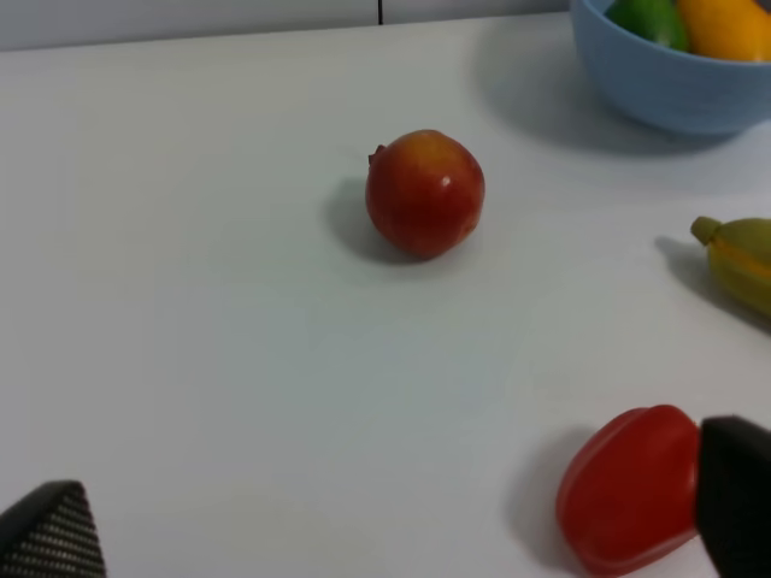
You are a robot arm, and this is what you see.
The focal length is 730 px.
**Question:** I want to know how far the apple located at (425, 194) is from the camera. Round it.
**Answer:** The camera is 43 cm from the apple located at (425, 194).

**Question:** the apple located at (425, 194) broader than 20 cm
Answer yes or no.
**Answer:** no

